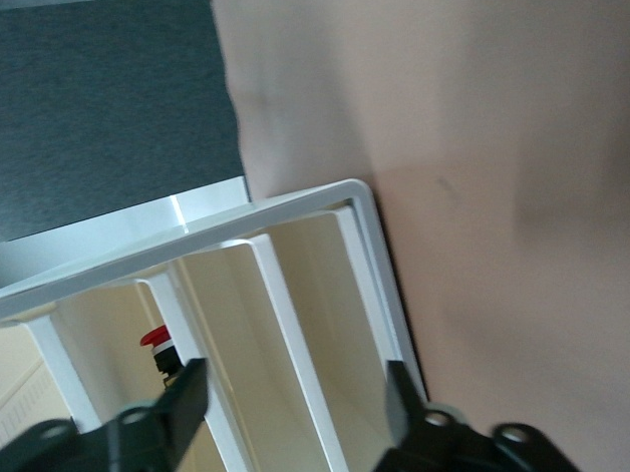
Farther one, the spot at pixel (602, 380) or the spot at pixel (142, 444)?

spot at pixel (602, 380)

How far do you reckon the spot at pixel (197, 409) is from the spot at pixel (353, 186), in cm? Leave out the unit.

18

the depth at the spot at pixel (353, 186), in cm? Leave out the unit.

28

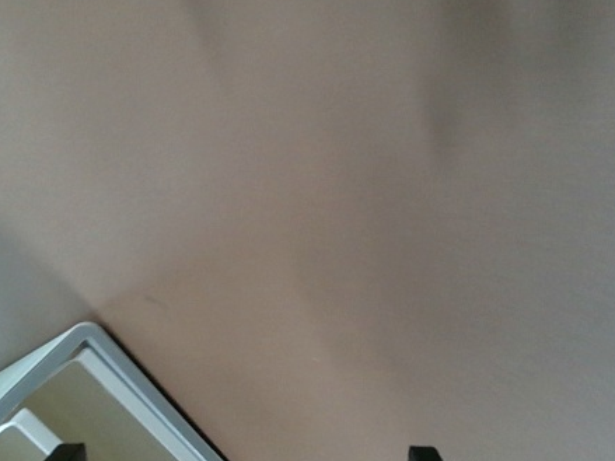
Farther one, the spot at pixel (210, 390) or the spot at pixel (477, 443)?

spot at pixel (210, 390)

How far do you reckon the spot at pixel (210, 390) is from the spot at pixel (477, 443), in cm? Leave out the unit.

19

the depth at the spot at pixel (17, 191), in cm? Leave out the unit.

37

